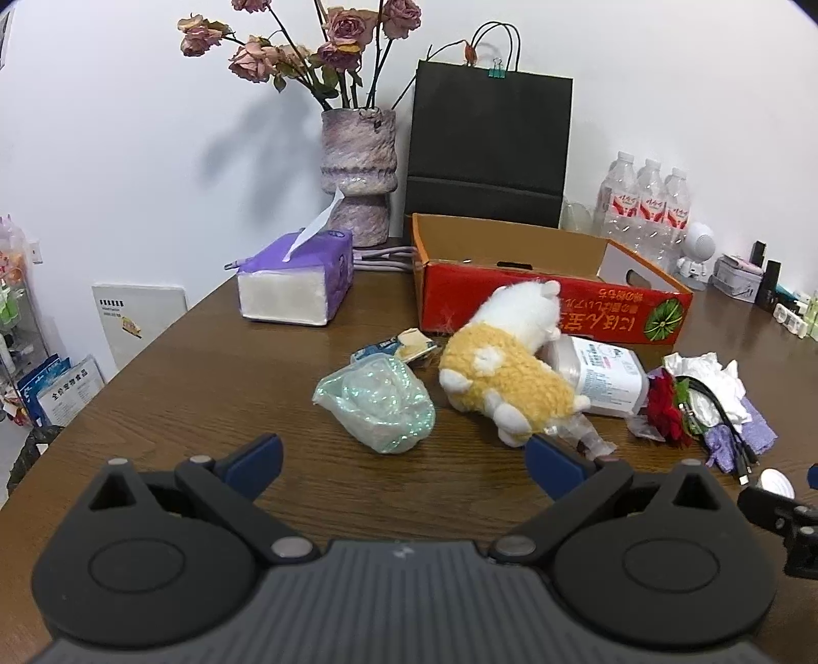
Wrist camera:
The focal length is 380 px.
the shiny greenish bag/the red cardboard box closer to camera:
The shiny greenish bag
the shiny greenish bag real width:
0.069 meters
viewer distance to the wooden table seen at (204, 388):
0.299 meters
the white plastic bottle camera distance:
0.261 meters
